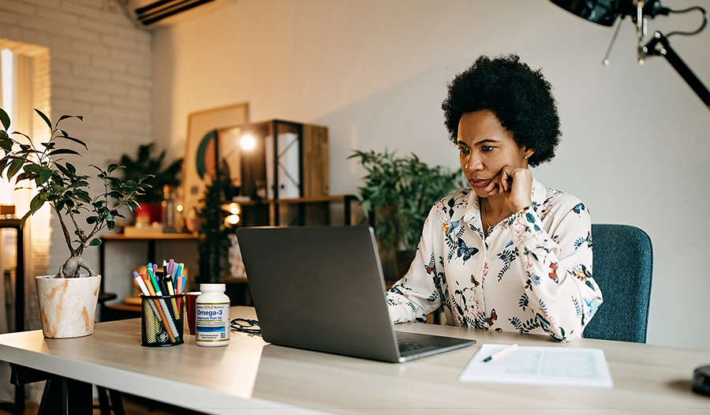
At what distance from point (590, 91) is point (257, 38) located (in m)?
2.19

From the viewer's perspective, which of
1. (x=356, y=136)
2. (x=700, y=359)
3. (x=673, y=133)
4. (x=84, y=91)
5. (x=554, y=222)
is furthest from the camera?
(x=84, y=91)

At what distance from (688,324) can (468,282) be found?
1118 millimetres

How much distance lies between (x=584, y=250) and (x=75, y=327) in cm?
125

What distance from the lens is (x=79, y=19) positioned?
3994 mm

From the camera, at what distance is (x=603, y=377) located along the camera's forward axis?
2.85ft

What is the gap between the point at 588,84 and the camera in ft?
7.89

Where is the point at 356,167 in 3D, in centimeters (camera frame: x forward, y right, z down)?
(320, 1, -22)

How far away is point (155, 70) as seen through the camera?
14.5 ft

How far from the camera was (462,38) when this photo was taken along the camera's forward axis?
278 centimetres

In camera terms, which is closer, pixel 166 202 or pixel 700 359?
pixel 700 359

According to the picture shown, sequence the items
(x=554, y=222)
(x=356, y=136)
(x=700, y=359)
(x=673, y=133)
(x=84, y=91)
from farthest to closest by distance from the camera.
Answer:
(x=84, y=91), (x=356, y=136), (x=673, y=133), (x=554, y=222), (x=700, y=359)

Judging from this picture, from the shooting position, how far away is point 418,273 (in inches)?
67.0

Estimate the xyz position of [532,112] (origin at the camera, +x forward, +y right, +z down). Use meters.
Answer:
(1.67, 0.52, -0.28)

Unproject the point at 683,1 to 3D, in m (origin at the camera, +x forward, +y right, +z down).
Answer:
(2.20, 1.27, -0.80)

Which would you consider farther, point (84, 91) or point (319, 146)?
point (84, 91)

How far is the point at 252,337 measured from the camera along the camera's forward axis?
4.26 ft

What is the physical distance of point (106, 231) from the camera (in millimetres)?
4246

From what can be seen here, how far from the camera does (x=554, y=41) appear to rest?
2490mm

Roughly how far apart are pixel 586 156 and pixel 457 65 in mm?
781

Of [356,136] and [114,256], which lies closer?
[356,136]

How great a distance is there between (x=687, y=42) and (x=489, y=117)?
3.51ft

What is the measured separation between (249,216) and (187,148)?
0.91m
